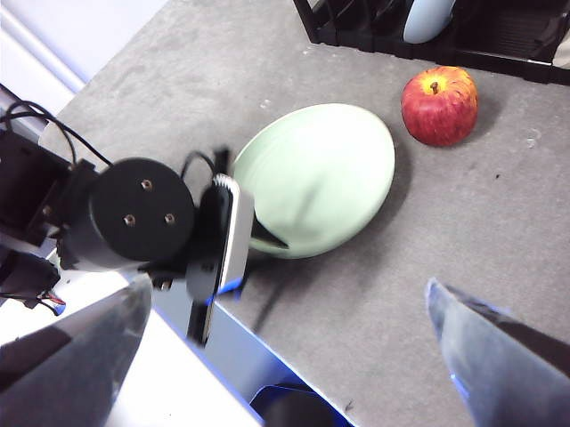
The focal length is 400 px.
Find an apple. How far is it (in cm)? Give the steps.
Position in the image: (439, 105)
Edge pixels: (439, 66), (439, 147)
Span in the image = 147 - 66 = 81 px
Actual span ~ 7.7 cm
Depth = focal length * actual span / span in the image = 400 * 7.7 / 81 = 38.0 cm
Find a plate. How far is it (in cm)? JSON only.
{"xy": [321, 174], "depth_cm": 46.1}
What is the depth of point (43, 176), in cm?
24.7
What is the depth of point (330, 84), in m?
0.530
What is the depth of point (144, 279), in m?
0.128
